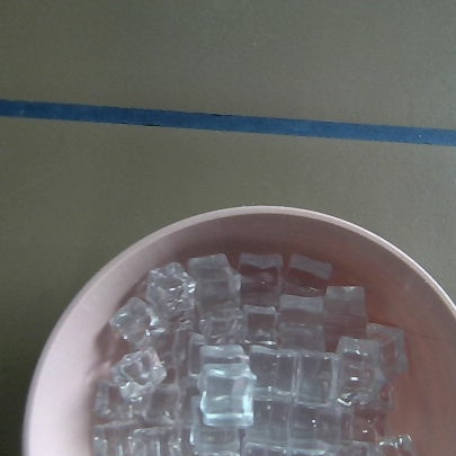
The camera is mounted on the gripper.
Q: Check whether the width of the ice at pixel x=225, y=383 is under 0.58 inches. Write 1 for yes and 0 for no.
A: 0
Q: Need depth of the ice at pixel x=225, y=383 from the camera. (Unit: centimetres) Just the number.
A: 27.9
